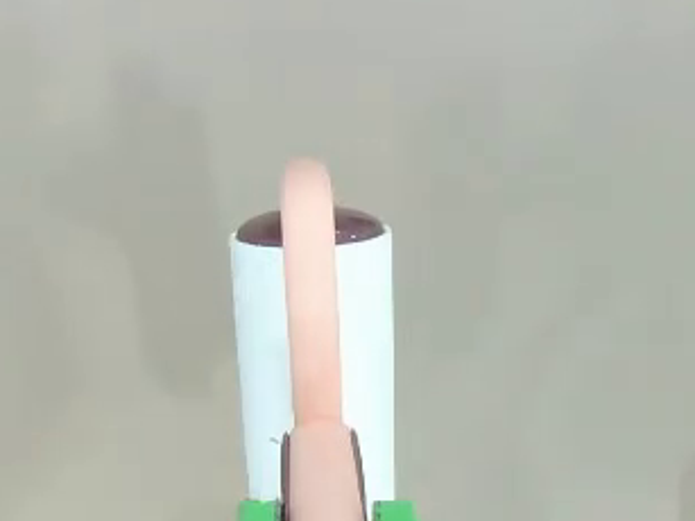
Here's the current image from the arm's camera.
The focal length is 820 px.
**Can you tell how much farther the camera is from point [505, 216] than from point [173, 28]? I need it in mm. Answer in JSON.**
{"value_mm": 66}

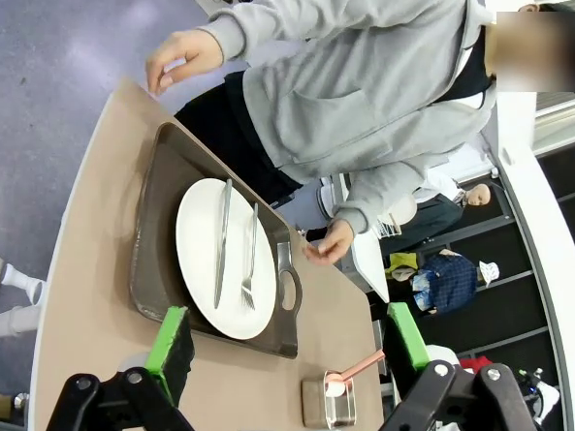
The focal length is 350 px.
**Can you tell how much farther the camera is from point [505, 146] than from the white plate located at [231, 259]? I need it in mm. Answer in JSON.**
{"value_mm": 3281}

